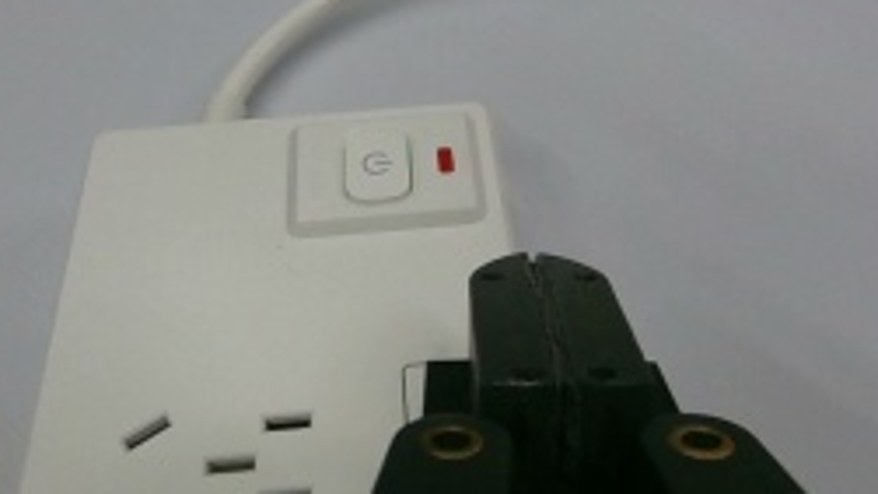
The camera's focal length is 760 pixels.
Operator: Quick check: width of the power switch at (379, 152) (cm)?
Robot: 1.3
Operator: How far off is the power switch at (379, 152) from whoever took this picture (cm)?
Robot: 15.3
